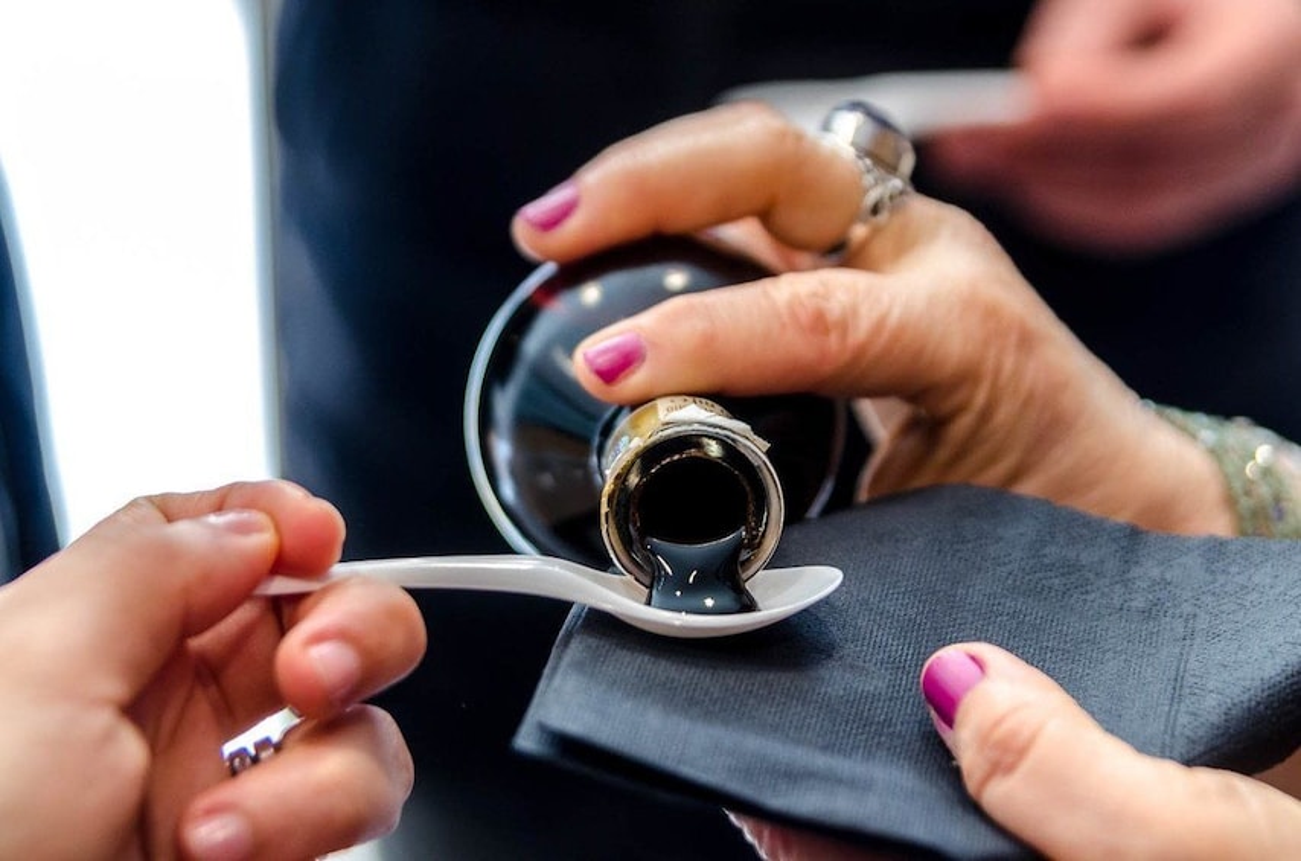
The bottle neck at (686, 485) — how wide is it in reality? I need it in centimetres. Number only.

3.3

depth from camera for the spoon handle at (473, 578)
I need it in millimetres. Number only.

313

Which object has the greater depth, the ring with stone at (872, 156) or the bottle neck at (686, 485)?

ring with stone

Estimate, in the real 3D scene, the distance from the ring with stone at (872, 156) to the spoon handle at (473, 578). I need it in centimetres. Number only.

16.8

